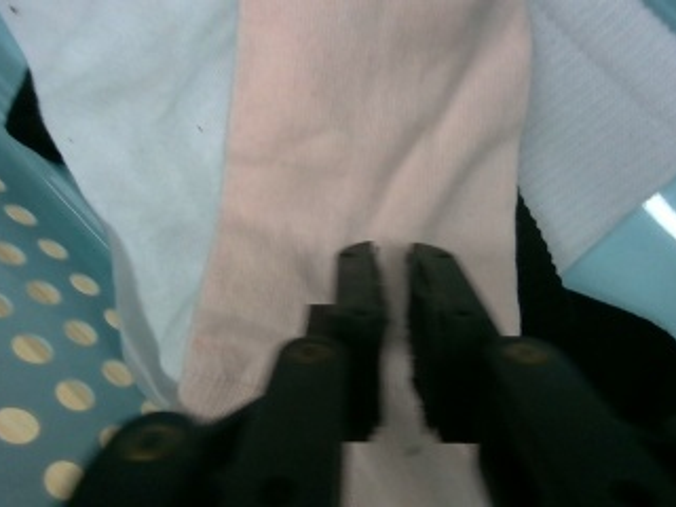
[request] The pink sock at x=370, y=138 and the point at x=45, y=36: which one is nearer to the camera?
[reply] The pink sock at x=370, y=138
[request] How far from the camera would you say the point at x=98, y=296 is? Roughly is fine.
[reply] 14 cm
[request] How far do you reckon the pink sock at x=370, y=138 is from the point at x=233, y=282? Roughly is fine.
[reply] 5 cm
